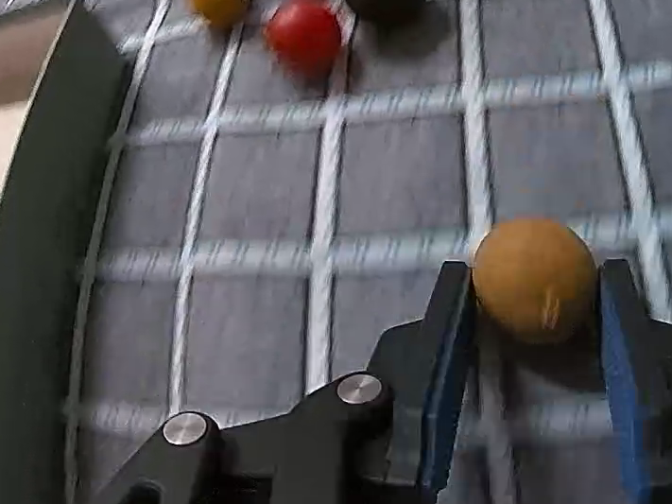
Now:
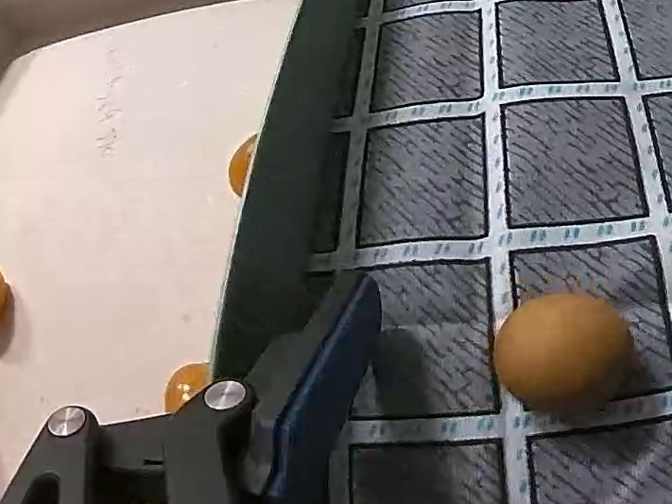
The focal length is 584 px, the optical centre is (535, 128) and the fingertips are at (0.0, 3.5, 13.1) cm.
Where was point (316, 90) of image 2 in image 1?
[46, 233]
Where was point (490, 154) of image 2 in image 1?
[177, 323]
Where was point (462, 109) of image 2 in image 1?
[162, 271]
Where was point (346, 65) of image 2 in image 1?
[86, 196]
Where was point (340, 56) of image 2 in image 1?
[74, 189]
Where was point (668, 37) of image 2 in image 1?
[383, 186]
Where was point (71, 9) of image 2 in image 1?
out of view
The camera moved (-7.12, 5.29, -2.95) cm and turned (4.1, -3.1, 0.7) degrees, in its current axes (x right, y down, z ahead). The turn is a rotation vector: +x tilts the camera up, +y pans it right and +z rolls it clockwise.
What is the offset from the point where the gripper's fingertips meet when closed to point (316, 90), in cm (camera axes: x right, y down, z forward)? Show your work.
In image 1: (46, 233)
Lens distortion: too large to triangulate
Depth ≈ 14.7 cm
Right of the camera ≈ -5.8 cm
Down from the camera ≈ -1.0 cm
From the fingertips = (right, down, depth) - fingertips = (-5.8, -1.0, 14.7) - (0.0, 3.5, 13.1) = (-5.8, -4.5, 1.6) cm
Between the fingers? no
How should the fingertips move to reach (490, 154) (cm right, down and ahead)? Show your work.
In image 1: (177, 323)
Lens distortion: too large to triangulate
Depth ≈ 15.1 cm
Right of the camera = (x - centre x) · depth / focal length = (490 - 535) · 15.1 / 584 = -1.2 cm
Down from the camera = (y - centre y) · depth / focal length = (154 - 128) · 15.1 / 584 = 0.7 cm
From the fingertips = (right, down, depth) - fingertips = (-1.2, 0.7, 15.1) - (0.0, 3.5, 13.1) = (-1.2, -2.8, 2.0) cm
Between the fingers? no
